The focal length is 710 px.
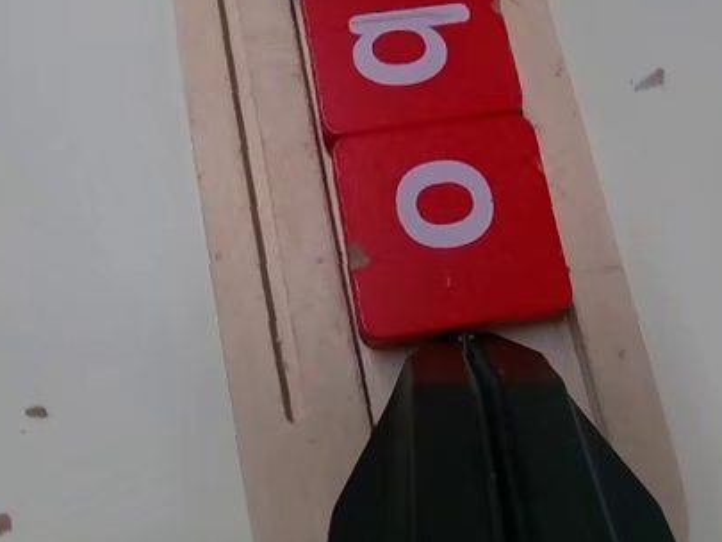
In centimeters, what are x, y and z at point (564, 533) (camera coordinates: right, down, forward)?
(1.8, 2.3, 5.9)

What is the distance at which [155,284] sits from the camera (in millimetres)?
103

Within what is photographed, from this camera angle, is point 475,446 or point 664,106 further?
point 664,106

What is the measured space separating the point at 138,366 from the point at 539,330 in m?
0.056

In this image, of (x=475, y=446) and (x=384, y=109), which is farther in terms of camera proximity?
(x=384, y=109)

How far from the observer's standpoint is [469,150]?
0.317 ft

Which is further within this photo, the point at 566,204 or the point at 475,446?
the point at 566,204

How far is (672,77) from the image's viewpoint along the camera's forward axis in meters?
0.114

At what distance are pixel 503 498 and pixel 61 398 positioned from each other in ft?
0.216

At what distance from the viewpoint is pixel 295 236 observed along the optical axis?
3.88 inches

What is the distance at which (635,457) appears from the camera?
0.092 metres

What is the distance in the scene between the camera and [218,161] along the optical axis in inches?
4.01

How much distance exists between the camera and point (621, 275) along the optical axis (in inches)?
3.88

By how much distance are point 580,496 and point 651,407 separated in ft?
0.121

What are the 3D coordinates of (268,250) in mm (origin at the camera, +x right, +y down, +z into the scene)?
(-13, -3, 98)

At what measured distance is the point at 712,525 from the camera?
3.76 inches

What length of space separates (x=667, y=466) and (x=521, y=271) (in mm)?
33

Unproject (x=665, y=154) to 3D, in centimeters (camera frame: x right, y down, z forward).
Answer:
(4.9, -1.9, 11.1)

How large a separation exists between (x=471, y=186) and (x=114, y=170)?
53 mm

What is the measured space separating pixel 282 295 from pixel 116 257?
2.6 centimetres

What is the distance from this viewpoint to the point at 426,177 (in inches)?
3.76
